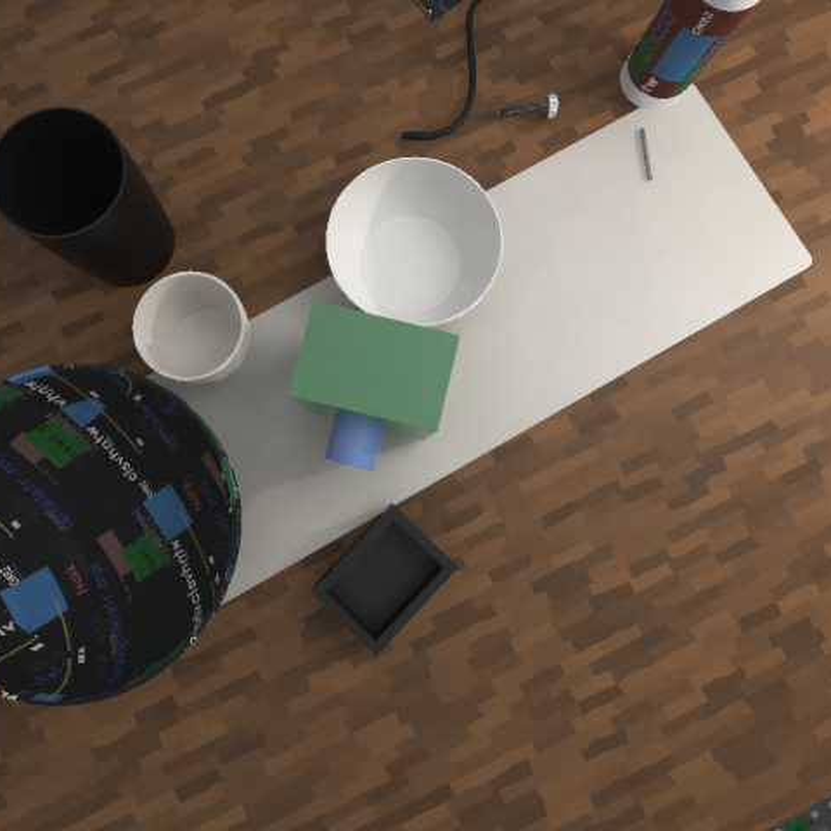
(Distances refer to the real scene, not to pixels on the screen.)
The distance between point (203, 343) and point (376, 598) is 25.8 cm.
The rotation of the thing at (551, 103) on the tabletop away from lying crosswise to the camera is 8 deg.
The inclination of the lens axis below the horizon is 82 deg.
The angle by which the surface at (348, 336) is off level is 0 deg.
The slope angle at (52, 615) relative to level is 38 deg.
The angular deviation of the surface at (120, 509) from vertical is 90 deg.
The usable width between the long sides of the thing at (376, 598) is 5.4 cm.
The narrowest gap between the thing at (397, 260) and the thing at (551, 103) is 9.2 cm.
